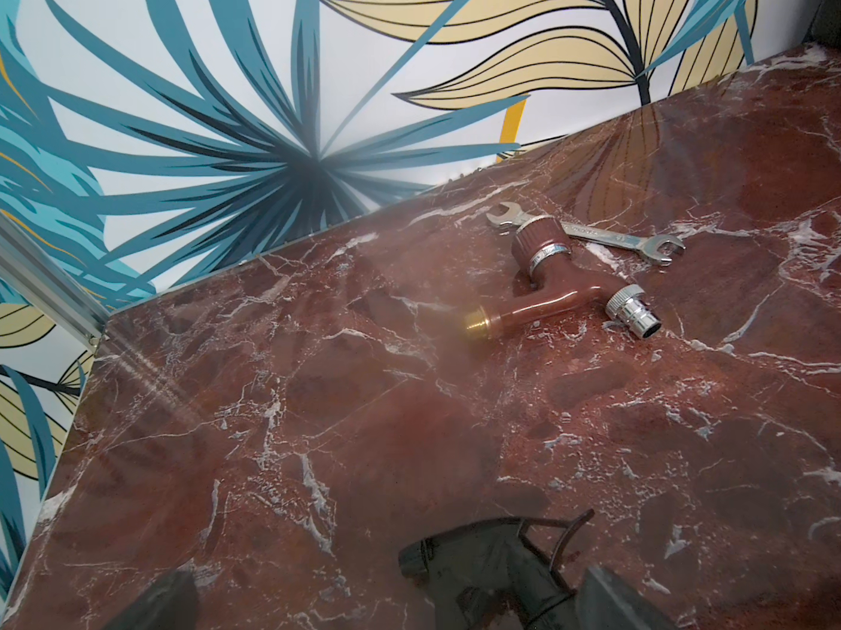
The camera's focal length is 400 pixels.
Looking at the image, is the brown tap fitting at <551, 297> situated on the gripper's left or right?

right

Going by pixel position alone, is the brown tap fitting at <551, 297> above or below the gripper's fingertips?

above

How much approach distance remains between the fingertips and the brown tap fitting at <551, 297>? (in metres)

0.19 metres

